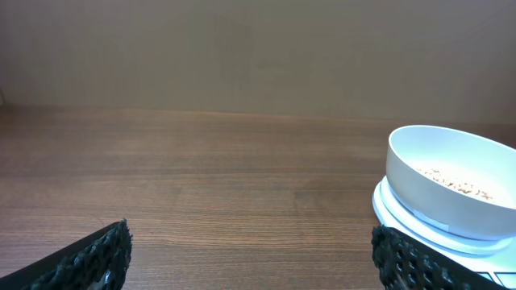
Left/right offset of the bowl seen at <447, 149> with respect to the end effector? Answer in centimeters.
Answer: Should be 26.4 cm to the right.
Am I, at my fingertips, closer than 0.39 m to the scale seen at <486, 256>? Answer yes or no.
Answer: yes
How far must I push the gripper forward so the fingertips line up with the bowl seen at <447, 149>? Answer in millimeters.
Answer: 254 mm more.
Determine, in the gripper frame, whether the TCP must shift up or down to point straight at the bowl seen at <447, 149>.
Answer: To aim directly at the bowl seen at <447, 149>, the end effector must shift, in its own frame, down.
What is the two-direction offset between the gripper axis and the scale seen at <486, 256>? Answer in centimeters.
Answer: Move the gripper 24.0 cm to the right and 15.3 cm down.
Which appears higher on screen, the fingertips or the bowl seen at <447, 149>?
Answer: The bowl seen at <447, 149> is higher in the camera image.
